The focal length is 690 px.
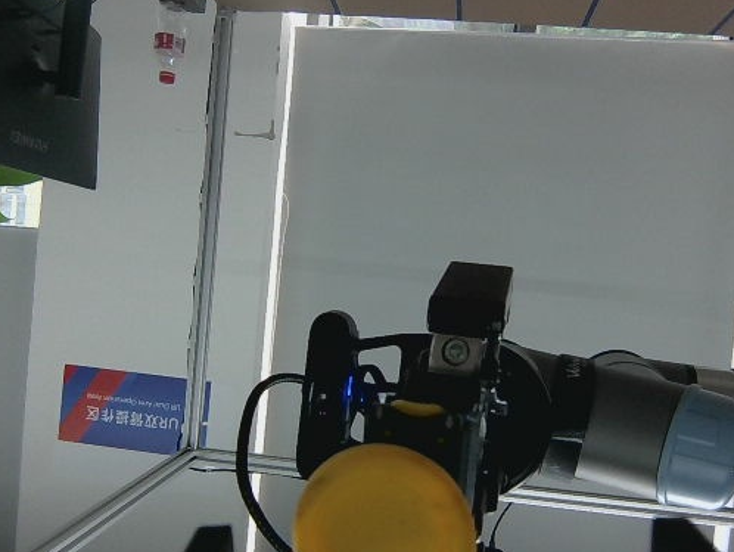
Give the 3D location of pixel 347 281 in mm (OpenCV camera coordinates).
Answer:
(-74, 19, 2568)

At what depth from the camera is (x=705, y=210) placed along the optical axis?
93.70 inches

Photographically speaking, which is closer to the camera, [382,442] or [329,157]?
[382,442]

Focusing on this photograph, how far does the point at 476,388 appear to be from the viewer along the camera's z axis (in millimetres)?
245

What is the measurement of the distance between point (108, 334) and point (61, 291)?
245mm

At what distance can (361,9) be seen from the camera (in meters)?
1.336

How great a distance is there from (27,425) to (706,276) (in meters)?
2.570

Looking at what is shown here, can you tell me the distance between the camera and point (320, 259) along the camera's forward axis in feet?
8.469

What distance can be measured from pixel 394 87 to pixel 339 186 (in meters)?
0.412

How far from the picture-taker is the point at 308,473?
34.5 cm

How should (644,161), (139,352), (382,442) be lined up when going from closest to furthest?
(382,442)
(644,161)
(139,352)

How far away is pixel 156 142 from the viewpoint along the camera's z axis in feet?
8.385

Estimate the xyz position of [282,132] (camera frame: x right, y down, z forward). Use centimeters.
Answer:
(-31.5, -53.5, 257.4)

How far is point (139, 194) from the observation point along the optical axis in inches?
101.11

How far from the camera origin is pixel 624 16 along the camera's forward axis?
124.6 cm

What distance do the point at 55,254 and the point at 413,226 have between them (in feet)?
4.432

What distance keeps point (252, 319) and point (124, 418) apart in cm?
60.3

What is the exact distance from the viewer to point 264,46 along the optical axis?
2.566m

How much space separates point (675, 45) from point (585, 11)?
1.375 m

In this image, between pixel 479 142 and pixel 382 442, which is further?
pixel 479 142

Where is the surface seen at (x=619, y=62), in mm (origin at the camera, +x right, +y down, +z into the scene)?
(894, -754, 2414)

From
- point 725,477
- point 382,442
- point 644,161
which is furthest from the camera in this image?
point 644,161
